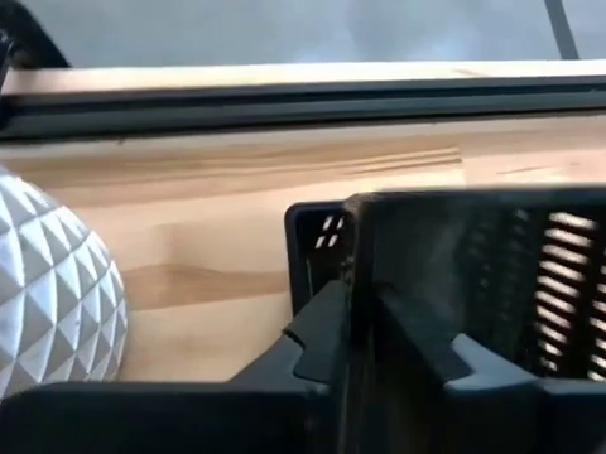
distance from camera to the white-potted green plant @ column 9, row 317 = 10 centimetres
lateral correction for the white-potted green plant @ column 9, row 317 = 9 centimetres to the left
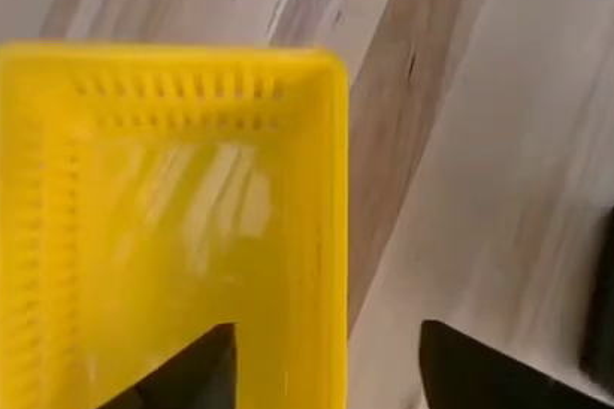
distance from camera to the yellow basket @ column 159, row 214 = 22 centimetres
lateral correction for the yellow basket @ column 159, row 214 = 7 centimetres to the left
